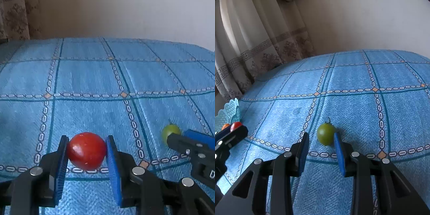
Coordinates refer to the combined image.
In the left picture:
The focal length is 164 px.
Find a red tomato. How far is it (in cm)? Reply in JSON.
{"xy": [86, 151], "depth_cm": 10.4}
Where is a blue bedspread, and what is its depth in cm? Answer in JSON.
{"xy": [88, 82], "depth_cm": 29.2}
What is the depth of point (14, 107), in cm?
23.9
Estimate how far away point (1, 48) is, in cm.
41.9
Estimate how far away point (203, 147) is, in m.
0.113
